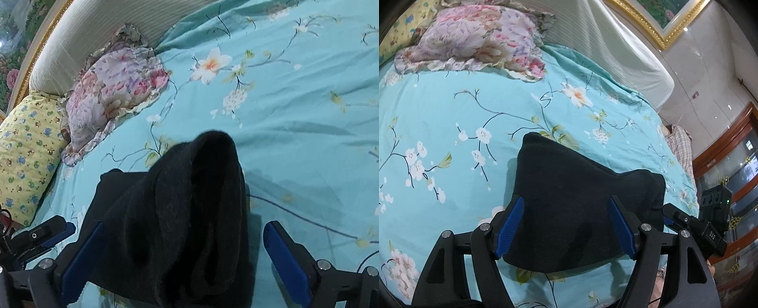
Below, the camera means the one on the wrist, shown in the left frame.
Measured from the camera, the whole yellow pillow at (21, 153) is 55 centimetres away.
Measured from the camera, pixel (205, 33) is 44 centimetres away.
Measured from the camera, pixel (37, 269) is 6 centimetres away.
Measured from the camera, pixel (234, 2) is 41 centimetres away.
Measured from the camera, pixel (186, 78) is 43 centimetres away.
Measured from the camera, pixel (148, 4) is 44 centimetres away.
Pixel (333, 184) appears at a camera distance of 13 centimetres.
